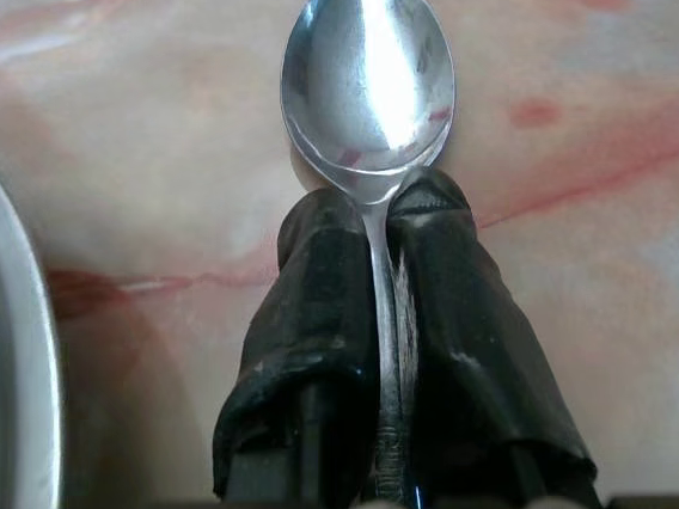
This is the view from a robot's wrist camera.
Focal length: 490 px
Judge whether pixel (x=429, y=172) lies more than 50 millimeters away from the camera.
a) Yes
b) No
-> a)
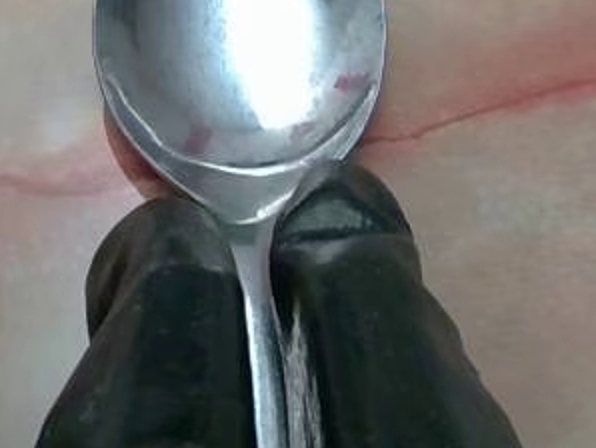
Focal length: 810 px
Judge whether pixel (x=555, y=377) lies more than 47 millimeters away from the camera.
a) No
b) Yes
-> b)
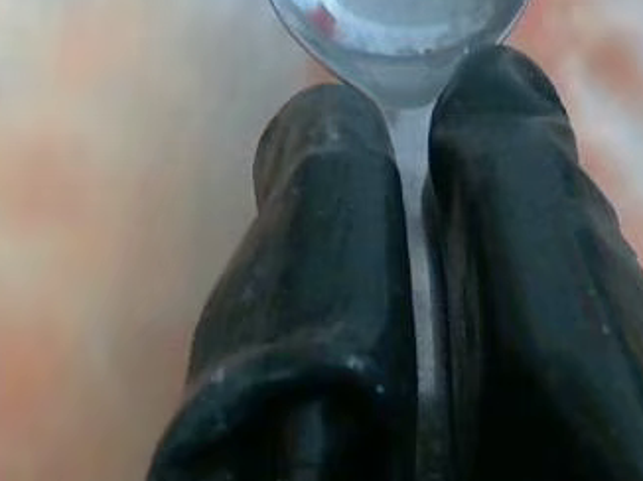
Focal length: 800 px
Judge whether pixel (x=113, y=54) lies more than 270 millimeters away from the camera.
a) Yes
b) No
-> b)
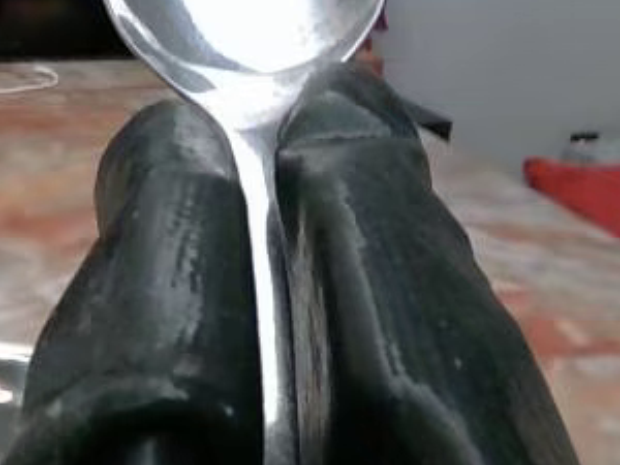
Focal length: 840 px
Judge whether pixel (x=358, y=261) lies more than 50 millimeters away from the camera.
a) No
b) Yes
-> b)
